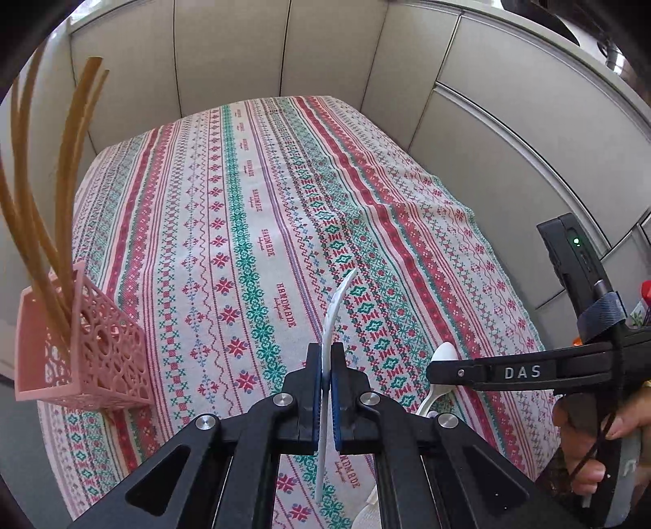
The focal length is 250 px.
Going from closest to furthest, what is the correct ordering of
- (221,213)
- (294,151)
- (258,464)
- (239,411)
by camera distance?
(258,464), (239,411), (221,213), (294,151)

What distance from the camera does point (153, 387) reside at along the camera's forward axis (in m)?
0.158

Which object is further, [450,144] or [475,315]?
[450,144]

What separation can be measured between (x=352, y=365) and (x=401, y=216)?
0.629 feet

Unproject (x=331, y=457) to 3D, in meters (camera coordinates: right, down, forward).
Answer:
(0.004, 0.131, 0.159)

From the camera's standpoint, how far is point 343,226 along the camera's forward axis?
26.5cm

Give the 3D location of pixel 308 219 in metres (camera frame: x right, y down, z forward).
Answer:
(-0.020, -0.073, 0.270)

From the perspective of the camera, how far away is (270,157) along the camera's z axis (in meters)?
0.326

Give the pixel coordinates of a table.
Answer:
(121, 171)

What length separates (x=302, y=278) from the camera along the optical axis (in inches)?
9.06

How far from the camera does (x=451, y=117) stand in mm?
607

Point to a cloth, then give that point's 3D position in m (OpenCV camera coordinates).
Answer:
[252, 212], at (-0.085, -0.083, 0.268)

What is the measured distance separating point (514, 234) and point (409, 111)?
598 millimetres

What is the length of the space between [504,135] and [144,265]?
833 millimetres

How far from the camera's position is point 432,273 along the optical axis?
10.14 inches

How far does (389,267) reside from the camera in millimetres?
252

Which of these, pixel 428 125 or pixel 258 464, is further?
pixel 428 125

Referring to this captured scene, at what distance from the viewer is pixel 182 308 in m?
0.196

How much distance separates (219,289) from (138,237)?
140mm
